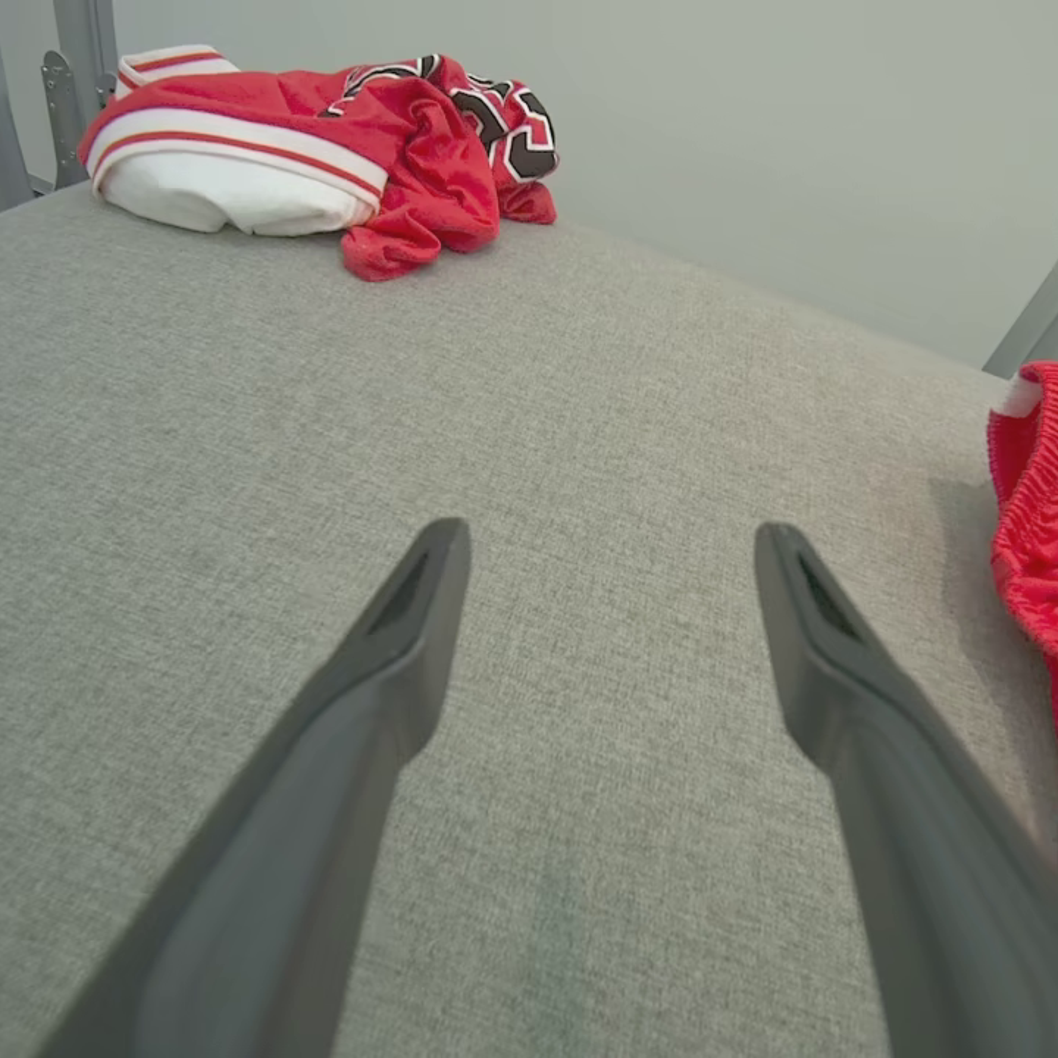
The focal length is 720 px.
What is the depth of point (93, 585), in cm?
17.8
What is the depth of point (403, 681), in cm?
8.0
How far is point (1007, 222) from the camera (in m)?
0.633
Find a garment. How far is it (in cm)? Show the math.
Location: (396, 152)
Edge pixels: (79, 154), (548, 172)
Size in the image = sqrt((548 - 79)^2 + (172 - 154)^2) = 469 px
Real size ≈ 22.1 cm
Distance from the camera = focal length * real size / size in the image = 720 * 22.1 / 469 = 33.9 cm
